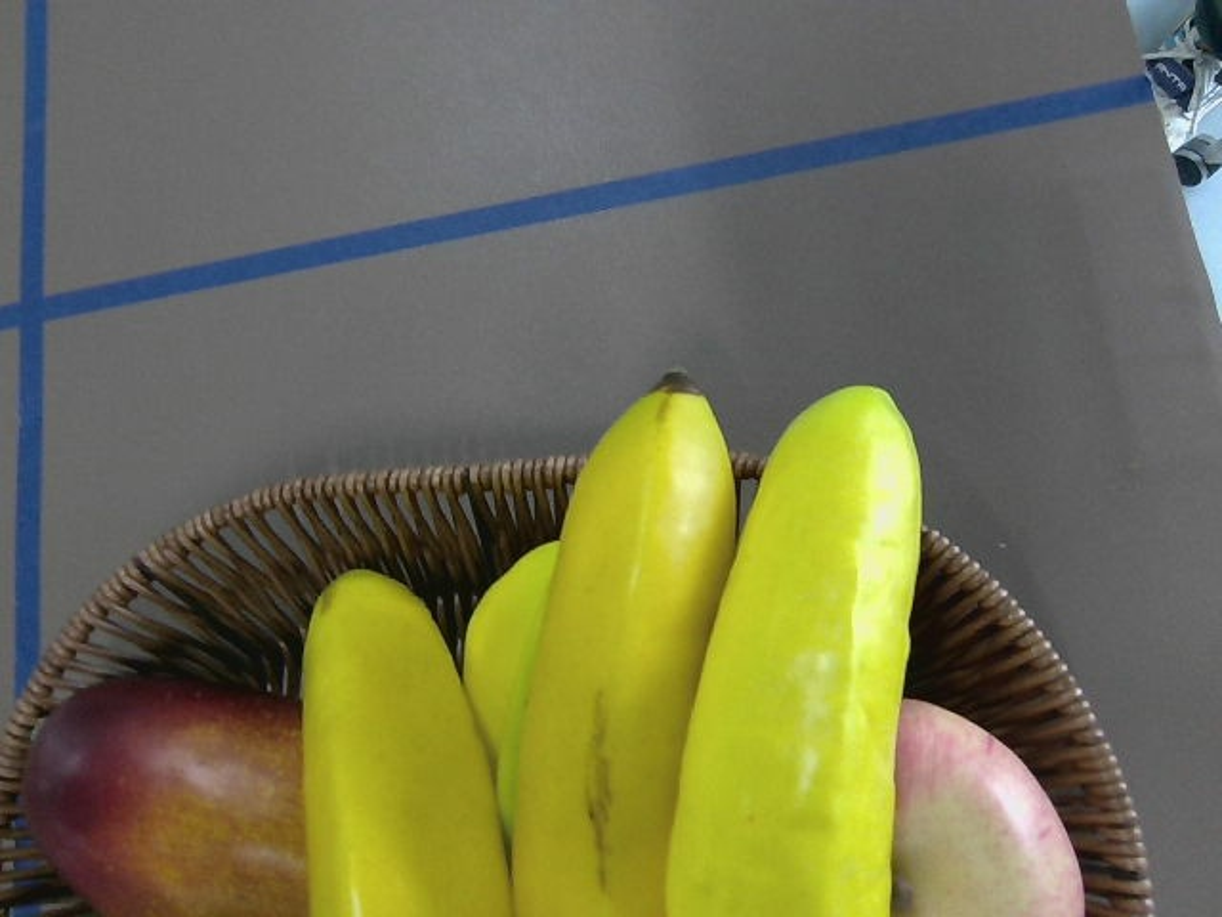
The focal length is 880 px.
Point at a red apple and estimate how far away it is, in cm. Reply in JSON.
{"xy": [982, 841], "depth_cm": 17.9}
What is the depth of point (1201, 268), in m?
0.27
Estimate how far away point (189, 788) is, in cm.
22.4
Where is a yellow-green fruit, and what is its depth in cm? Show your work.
Pixel: (401, 803)
Endpoints: (303, 750), (481, 741)
Size in pixels = sqrt((481 - 303)^2 + (750 - 741)^2) = 178 px
Actual size: about 4.2 cm
Depth = focal length * actual size / size in pixels = 880 * 4.2 / 178 = 20.8 cm
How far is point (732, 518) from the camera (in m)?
0.20
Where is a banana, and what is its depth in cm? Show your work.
Pixel: (787, 788)
Endpoints: (709, 646), (903, 662)
Size in pixels = sqrt((903 - 709)^2 + (662 - 646)^2) = 195 px
Actual size: about 3.7 cm
Depth = focal length * actual size / size in pixels = 880 * 3.7 / 195 = 16.7 cm
